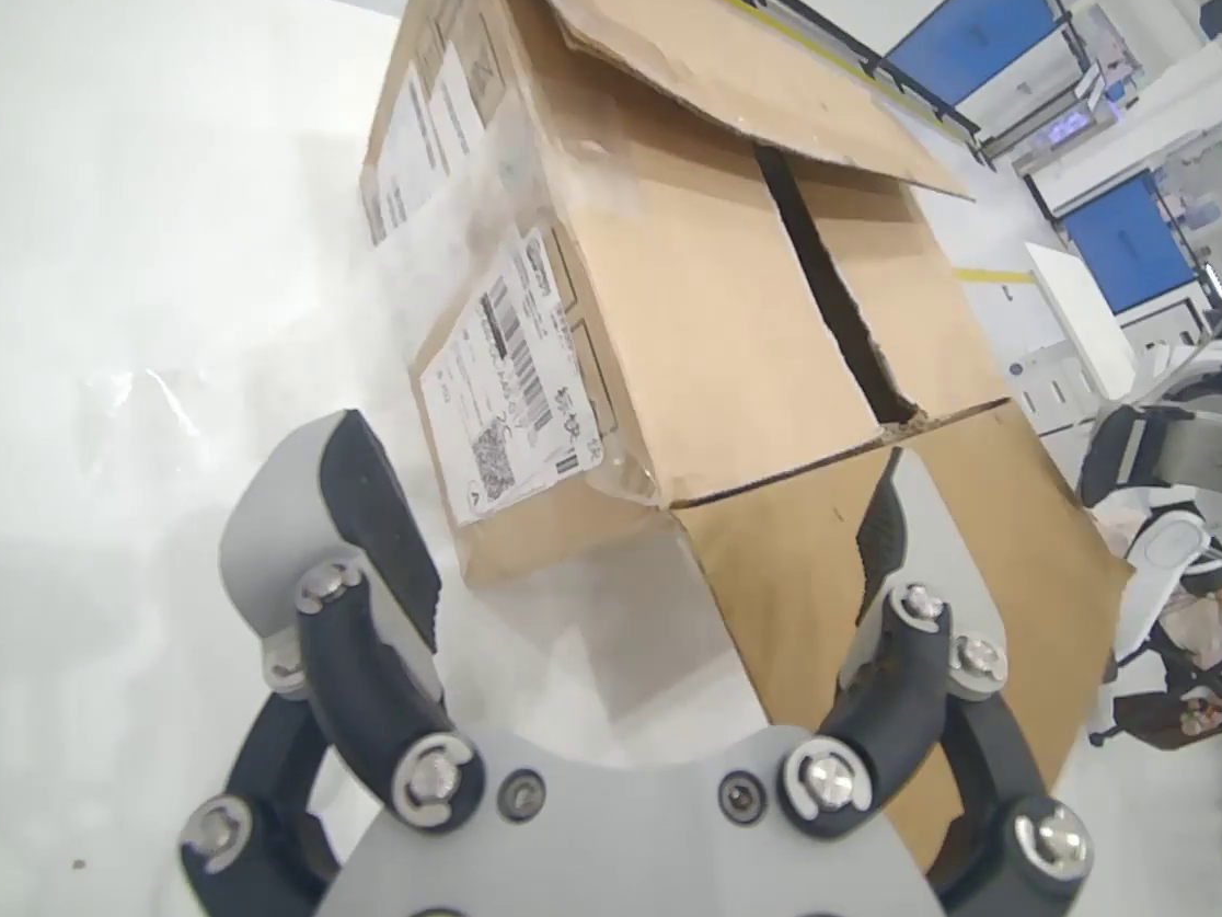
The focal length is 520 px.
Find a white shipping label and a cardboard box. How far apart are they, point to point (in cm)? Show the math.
White shipping label: at (509, 409), depth ≈ 18.5 cm
Cardboard box: at (679, 293), depth ≈ 16.0 cm
Difference across the image ≈ 6.7 cm
Depth difference = 18.5 - 16.0 = 2.5 cm
Total distance = √(difference across the image² + depth difference²) = √(6.7² + 2.5²) = 7.2 cm
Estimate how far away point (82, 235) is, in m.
0.207
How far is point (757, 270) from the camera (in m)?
0.190
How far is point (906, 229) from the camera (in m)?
0.328
